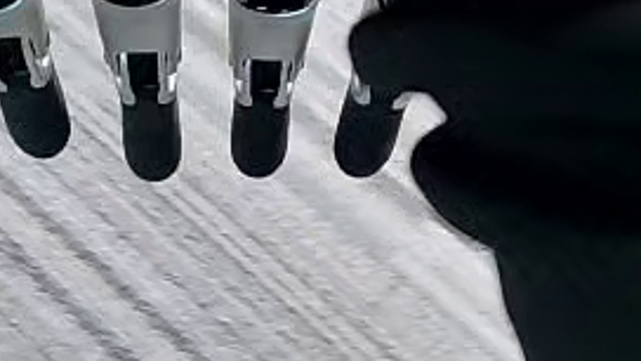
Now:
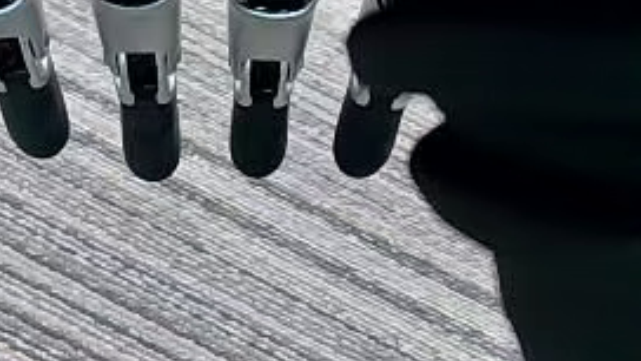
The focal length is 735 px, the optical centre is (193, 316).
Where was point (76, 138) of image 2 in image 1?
[113, 357]
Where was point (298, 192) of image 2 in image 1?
out of view
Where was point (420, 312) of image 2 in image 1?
out of view
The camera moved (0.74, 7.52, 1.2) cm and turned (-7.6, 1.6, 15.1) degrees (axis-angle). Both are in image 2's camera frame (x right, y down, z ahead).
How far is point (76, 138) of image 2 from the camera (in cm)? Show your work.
Match in image 1: (113, 357)
Lens distortion: small
Corrected for the turn = (113, 357) rotated by (7.6, -1.6, -15.1) degrees = (93, 283)
Shift in y = 283 − 138 = 145 px
Pixels from centre = 283 − 316 = -33 px
Depth = (focal length × move down − pixels from centre × move ahead) / shift = (735 × 7.52 − (-33) × 1.2) / 145 = (5527.2 − (-39.6)) / 145 = 5566.8 / 145 = 38.4 cm
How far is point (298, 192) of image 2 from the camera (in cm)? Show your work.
Match in image 1: out of view, so can't triangulate
Estimated depth ≈ 41.5 cm
